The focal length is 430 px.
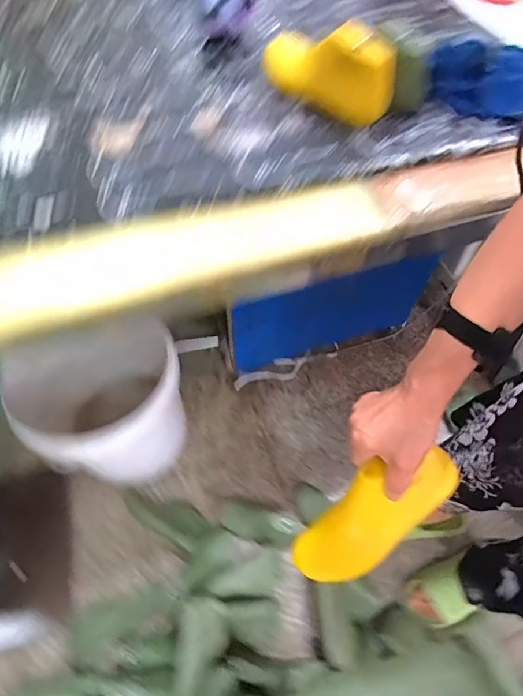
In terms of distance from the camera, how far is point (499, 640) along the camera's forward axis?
2.926 feet

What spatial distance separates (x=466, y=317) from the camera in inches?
14.64

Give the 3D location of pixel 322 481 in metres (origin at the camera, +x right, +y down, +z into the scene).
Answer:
(0.151, 0.327, 1.070)

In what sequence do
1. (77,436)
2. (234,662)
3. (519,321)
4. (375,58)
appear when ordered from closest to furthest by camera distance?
(519,321) → (375,58) → (234,662) → (77,436)

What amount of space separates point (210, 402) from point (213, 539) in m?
0.33

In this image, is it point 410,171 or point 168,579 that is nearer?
point 410,171

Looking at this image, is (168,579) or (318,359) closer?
(168,579)

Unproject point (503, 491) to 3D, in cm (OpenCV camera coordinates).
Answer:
(31.1, 18.5, 55.2)

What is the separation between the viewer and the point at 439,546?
1012 millimetres

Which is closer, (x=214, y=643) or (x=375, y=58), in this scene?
(x=375, y=58)

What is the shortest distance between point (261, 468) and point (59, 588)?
50.9cm

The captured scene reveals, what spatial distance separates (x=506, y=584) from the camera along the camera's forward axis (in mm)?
614

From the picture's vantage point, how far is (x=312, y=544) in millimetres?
474

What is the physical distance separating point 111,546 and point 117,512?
74mm

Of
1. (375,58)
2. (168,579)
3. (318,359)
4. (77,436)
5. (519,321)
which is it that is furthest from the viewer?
(318,359)

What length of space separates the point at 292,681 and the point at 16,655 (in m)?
0.55

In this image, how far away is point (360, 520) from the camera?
1.523 ft

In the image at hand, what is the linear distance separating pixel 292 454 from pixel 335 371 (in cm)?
26.5

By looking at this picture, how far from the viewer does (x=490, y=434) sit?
564mm

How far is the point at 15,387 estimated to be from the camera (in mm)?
985

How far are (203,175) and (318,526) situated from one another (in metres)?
0.42

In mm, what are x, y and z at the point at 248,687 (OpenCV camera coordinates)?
(-23, 618, 806)

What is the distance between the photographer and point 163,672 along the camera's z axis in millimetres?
828
